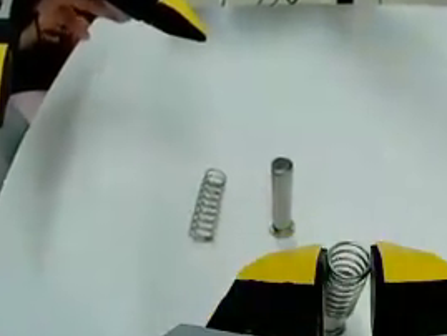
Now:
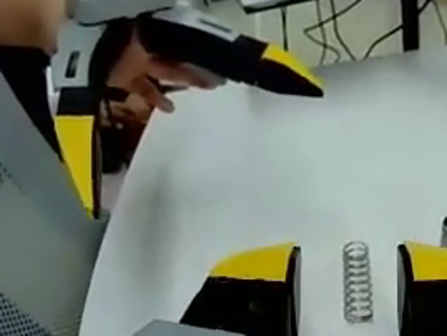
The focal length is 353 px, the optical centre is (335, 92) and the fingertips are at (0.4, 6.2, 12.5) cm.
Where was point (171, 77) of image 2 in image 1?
[92, 8]
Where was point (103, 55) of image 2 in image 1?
out of view
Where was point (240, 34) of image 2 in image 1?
out of view
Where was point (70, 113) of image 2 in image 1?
out of view
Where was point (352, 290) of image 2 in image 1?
[200, 211]
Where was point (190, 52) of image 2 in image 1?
out of view
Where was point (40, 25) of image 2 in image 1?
out of view
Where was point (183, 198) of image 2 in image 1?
[94, 120]
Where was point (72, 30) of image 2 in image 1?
out of view
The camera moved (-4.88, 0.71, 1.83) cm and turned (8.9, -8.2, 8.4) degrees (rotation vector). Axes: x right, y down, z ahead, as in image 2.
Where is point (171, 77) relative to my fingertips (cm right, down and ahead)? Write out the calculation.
In image 1: (92, 8)
Lens distortion: too large to triangulate
Depth: about 26.0 cm
Right of the camera: about -13.1 cm
Down from the camera: about -1.2 cm
From the fingertips = (right, down, depth) - fingertips = (-13.1, -1.2, 26.0) - (0.4, 6.2, 12.5) = (-13.5, -7.4, 13.5) cm
Would closing now pinch that exact spot? no
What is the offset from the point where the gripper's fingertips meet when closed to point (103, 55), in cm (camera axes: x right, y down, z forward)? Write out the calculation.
In image 1: out of view, so can't triangulate
Depth: about 19.2 cm
Right of the camera: about -15.0 cm
Down from the camera: about -2.3 cm
From the fingertips = (right, down, depth) - fingertips = (-15.0, -2.3, 19.2) - (0.4, 6.2, 12.5) = (-15.4, -8.5, 6.7) cm
Would closing now pinch that exact spot? no
